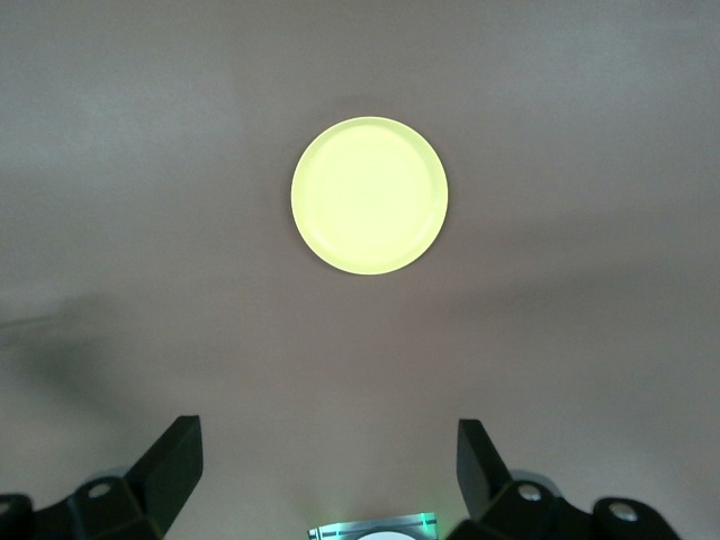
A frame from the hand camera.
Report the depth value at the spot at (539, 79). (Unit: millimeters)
496 mm
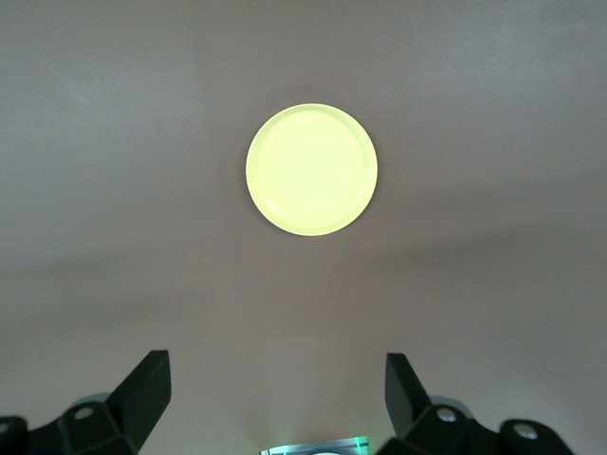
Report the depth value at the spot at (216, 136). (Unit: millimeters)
515 mm
